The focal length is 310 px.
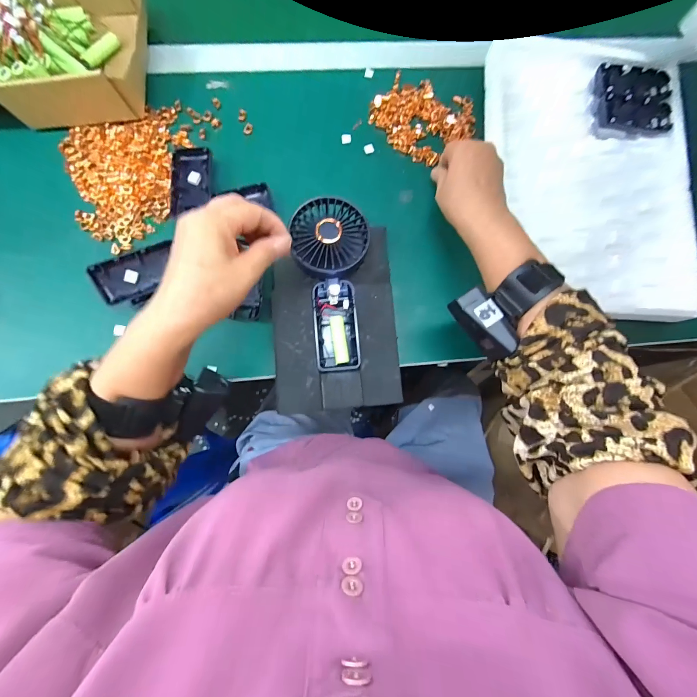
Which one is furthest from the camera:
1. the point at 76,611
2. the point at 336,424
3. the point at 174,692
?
the point at 336,424

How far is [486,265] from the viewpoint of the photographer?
303 mm

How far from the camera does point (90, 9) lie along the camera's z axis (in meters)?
0.38

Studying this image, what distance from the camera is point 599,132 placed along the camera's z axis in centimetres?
39.7

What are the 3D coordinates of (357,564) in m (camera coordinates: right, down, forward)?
(0.006, 0.137, 0.195)

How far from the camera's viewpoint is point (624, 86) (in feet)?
1.26

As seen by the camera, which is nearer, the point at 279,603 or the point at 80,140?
the point at 279,603

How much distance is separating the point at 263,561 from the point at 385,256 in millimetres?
319

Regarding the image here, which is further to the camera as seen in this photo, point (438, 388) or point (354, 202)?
point (438, 388)

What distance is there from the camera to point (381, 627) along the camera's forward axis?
162 millimetres

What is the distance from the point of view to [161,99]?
1.238 ft

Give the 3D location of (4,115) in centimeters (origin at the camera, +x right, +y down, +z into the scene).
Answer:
(-38.8, -26.2, 34.6)

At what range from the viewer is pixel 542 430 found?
0.25 meters

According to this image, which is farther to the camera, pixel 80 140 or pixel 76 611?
pixel 80 140

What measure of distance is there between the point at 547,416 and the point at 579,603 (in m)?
0.12

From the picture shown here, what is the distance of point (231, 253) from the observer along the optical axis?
22.7cm

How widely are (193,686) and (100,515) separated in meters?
0.17

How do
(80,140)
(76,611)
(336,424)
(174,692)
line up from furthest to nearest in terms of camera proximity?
(336,424)
(80,140)
(76,611)
(174,692)

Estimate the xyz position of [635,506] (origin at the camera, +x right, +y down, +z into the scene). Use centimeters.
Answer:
(17.2, 9.5, 18.4)

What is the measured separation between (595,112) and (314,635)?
61.2 centimetres

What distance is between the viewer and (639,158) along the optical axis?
0.39 meters

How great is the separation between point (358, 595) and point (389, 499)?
0.08 m

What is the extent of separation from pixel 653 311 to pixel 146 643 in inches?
20.59
